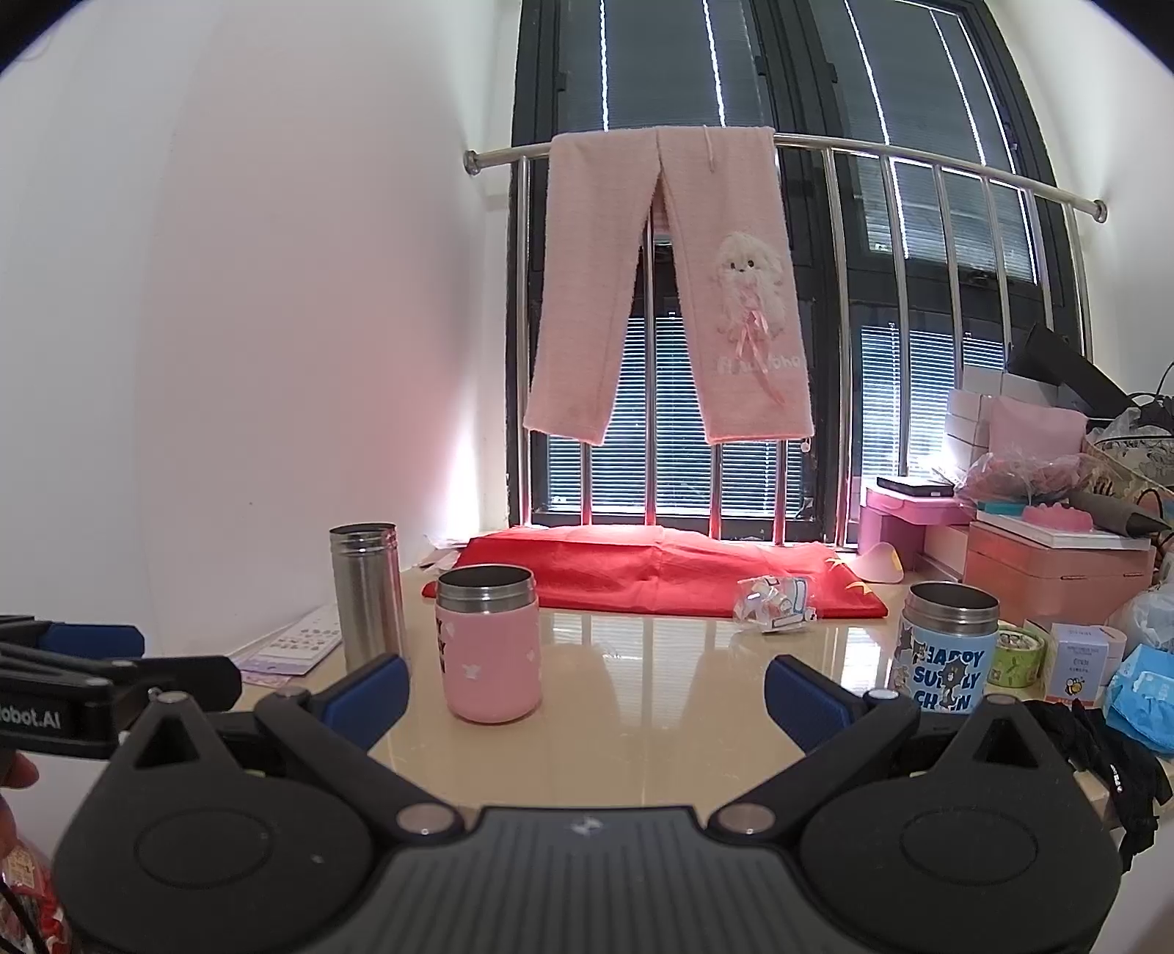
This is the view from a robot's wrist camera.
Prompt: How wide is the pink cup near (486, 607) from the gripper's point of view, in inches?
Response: 3.1in.

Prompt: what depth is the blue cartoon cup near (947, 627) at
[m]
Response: 0.314m.

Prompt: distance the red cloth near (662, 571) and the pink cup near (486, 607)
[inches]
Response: 18.6in.

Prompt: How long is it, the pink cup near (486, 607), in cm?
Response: 13.2cm.

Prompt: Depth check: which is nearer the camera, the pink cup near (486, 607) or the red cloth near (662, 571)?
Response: The pink cup.

